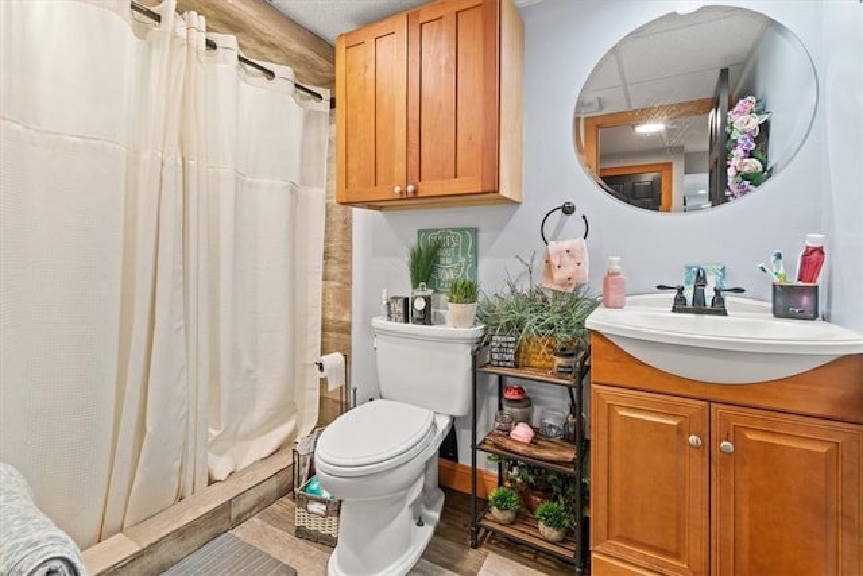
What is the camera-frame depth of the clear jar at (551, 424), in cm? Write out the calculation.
Edge pixels: (552, 410), (552, 438)
Physical size parallel to the image plane ≈ 11.2 cm
Size in pixels = 438 − 410 = 28 px
Focal length ≈ 400 px
Depth = focal length × physical size ÷ size in pixels = 400 × 11.2 ÷ 28 = 160.0 cm
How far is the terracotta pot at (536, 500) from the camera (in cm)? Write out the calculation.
Edge pixels: (523, 498), (552, 498)
Physical size parallel to the image plane ≈ 11.7 cm
Size in pixels = 552 − 523 = 29 px
Depth = focal length × physical size ÷ size in pixels = 400 × 11.7 ÷ 29 = 161.4 cm
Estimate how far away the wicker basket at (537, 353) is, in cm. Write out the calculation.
Edge pixels: (518, 353), (555, 353)
Physical size parallel to the image plane ≈ 14.5 cm
Size in pixels = 555 − 518 = 37 px
Depth = focal length × physical size ÷ size in pixels = 400 × 14.5 ÷ 37 = 156.8 cm
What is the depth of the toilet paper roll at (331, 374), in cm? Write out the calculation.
Edge pixels: (331, 352), (331, 391)
Physical size parallel to the image plane ≈ 19.9 cm
Size in pixels = 391 − 352 = 39 px
Depth = focal length × physical size ÷ size in pixels = 400 × 19.9 ÷ 39 = 204.1 cm
